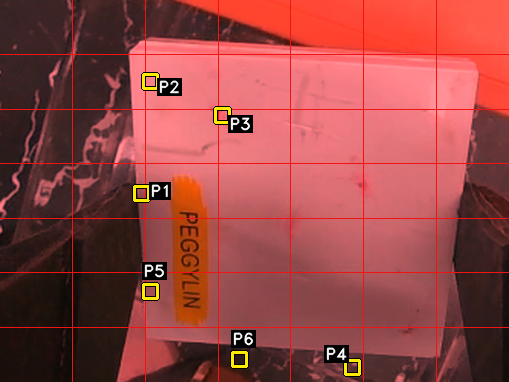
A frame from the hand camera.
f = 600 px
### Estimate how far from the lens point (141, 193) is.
About 14.4 cm

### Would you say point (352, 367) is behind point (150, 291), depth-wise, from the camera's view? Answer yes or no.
Yes

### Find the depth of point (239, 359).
About 43.4 cm

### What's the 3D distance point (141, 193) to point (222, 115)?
About 2.8 cm

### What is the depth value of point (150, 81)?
About 13.3 cm

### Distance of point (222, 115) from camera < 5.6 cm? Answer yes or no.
No

